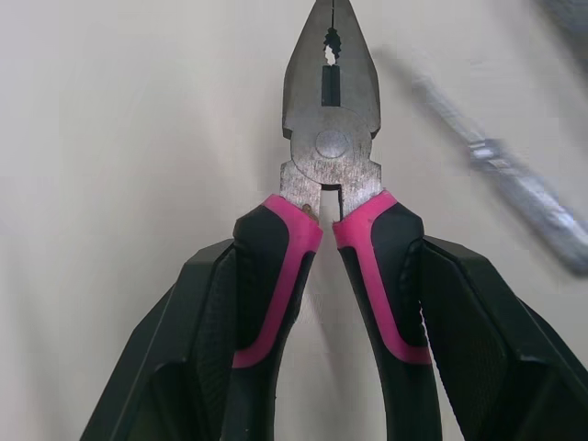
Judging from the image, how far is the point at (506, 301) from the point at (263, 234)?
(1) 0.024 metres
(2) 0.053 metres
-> (2)
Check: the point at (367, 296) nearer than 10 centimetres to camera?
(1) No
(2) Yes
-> (2)
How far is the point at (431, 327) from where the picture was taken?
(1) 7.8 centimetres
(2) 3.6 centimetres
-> (1)
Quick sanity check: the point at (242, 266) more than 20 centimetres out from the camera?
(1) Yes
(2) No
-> (2)
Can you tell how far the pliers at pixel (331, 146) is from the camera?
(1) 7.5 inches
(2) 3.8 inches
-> (2)
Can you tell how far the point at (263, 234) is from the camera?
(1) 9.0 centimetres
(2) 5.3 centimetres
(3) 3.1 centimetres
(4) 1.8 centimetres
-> (1)
